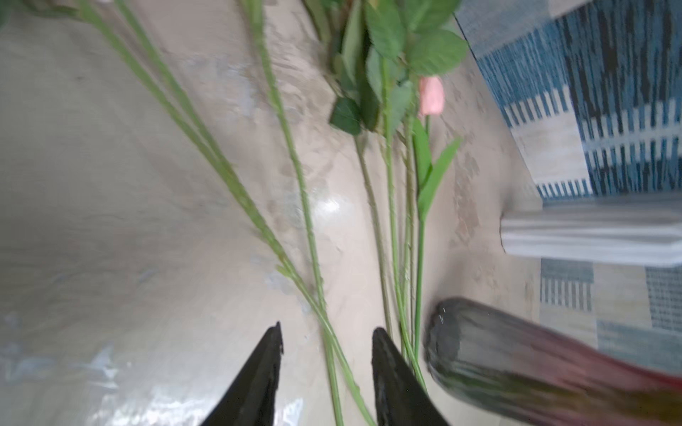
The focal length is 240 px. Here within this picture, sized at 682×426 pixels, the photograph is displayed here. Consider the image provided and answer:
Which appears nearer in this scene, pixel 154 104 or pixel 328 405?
pixel 154 104

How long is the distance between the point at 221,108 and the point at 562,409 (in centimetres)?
34.1

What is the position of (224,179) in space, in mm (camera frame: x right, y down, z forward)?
(-66, -16, 149)

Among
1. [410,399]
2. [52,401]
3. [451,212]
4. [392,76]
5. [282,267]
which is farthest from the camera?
[451,212]

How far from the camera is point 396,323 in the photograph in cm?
24.9

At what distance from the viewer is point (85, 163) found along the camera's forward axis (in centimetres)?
11.1

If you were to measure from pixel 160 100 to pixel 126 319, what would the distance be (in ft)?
0.353

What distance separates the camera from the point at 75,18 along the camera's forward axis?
112 mm

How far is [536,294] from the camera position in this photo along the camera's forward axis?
61.6 cm

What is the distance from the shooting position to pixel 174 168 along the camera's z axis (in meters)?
0.133

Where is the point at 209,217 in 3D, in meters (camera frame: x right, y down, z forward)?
(-0.072, 0.006, 0.143)

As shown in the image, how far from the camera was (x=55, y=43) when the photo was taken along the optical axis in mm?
107

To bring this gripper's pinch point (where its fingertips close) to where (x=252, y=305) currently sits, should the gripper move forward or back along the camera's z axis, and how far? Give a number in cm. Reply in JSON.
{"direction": "forward", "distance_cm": 6.0}

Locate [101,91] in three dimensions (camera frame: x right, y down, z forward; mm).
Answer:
(-111, -53, 116)

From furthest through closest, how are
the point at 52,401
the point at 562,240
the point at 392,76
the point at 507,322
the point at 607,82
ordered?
1. the point at 607,82
2. the point at 562,240
3. the point at 507,322
4. the point at 392,76
5. the point at 52,401

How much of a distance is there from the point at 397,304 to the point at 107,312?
0.749 ft

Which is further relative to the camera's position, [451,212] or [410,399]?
[451,212]

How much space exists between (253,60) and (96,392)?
0.192 m

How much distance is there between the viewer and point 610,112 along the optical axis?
0.477 metres

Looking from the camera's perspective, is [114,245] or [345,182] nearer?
[114,245]

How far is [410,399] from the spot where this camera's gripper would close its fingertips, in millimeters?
40

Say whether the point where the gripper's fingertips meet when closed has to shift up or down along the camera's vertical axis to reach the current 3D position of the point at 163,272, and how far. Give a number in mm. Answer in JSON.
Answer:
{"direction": "up", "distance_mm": 18}

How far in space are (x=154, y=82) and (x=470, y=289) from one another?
432 mm

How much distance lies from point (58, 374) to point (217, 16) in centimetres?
19.5

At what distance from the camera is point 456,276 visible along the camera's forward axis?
337 mm

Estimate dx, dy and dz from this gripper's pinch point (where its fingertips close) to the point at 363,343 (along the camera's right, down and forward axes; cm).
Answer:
(3.0, 6.5, 12.0)

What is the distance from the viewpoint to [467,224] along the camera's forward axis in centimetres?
37.4
